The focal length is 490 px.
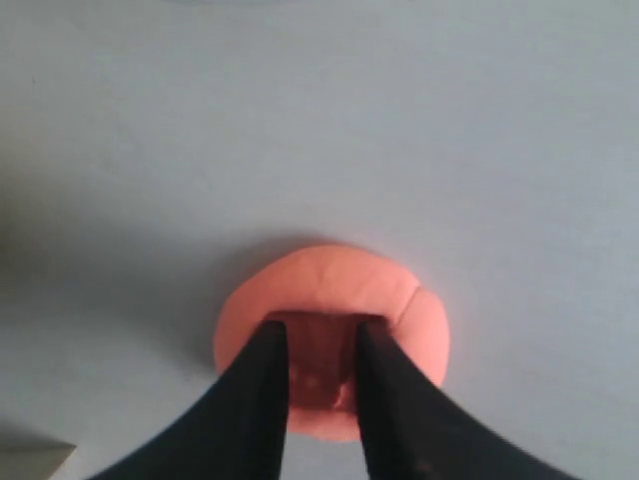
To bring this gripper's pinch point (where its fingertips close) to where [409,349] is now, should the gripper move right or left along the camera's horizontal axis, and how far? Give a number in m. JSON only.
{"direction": "right", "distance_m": 0.021}

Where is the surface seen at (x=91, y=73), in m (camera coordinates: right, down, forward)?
(-0.060, -0.039, 0.132)

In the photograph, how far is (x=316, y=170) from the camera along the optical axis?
13.2 centimetres

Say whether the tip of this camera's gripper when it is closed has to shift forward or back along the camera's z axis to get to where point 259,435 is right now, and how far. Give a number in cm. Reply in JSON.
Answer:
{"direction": "back", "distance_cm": 4.4}

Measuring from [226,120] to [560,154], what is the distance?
87mm

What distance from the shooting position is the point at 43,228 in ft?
0.466

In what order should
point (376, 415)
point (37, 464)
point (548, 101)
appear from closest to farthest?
point (376, 415), point (548, 101), point (37, 464)

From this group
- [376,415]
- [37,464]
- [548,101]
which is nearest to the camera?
[376,415]

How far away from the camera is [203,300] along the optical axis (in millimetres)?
141

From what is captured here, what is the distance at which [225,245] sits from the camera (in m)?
0.138

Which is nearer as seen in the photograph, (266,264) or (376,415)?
(376,415)

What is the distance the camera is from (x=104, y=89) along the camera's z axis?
13.3 centimetres

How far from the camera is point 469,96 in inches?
4.91

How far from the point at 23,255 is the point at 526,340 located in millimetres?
144

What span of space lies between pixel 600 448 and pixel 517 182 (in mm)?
79

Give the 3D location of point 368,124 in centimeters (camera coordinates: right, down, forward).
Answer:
(1.3, -2.5, 12.8)

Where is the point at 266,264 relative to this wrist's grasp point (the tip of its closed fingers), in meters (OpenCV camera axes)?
(-0.016, -0.021, 0.018)

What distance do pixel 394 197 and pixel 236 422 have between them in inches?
2.94

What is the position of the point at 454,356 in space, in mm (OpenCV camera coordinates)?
(38, 38, 137)

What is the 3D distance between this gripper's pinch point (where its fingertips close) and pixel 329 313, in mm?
11

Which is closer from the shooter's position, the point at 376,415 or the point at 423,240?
the point at 376,415

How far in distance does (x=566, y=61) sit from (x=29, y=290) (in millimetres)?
159

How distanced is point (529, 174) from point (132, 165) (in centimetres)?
10.6

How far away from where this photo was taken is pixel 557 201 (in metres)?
0.128

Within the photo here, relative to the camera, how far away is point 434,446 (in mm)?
68

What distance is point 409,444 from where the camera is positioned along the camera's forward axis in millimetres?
68

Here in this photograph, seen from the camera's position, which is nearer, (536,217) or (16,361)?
(536,217)
